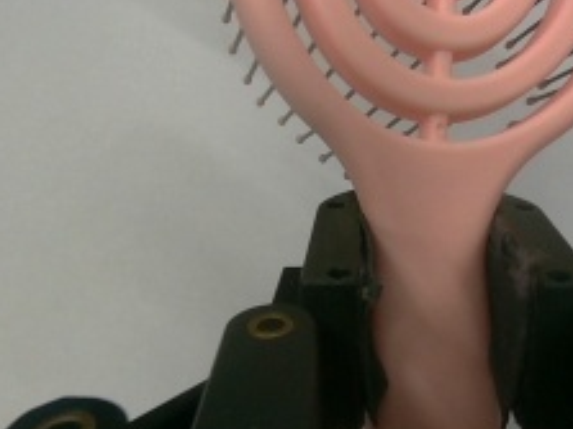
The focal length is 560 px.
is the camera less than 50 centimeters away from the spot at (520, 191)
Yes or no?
Yes.

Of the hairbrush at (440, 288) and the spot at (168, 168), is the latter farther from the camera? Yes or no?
Yes.

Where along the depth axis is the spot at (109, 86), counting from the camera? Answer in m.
0.250

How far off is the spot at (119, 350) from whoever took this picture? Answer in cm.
18.7

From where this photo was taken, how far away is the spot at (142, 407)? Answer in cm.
17.7

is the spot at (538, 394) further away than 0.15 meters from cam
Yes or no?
No.

